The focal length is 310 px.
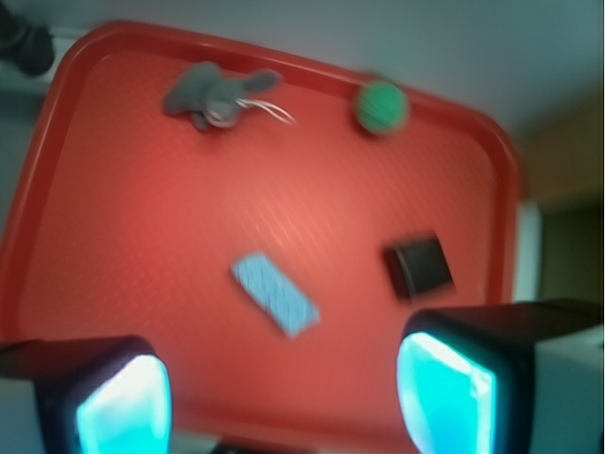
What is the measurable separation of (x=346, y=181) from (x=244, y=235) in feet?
0.327

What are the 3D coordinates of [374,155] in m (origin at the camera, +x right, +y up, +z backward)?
(0.078, 0.068, -0.278)

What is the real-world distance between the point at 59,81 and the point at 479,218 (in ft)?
1.280

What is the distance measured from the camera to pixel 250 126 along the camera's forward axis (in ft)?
0.869

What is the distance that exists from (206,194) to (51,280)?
0.136 metres

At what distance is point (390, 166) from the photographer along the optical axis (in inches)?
11.00

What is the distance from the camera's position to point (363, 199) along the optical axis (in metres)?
0.272

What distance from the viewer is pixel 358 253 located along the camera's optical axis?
10.45 inches

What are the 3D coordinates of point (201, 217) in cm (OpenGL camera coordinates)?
(-6.8, 1.2, -24.9)

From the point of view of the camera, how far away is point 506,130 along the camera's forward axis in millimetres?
300

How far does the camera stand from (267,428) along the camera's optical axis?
0.752ft

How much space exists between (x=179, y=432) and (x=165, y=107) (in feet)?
0.829

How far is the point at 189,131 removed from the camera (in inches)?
10.11

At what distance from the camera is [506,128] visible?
299 mm

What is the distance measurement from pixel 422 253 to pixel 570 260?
14.7 centimetres

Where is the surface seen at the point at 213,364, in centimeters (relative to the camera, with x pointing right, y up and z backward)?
(-5.7, -10.3, -23.8)

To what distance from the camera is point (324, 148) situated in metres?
0.272

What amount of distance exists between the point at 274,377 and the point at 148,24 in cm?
31.8
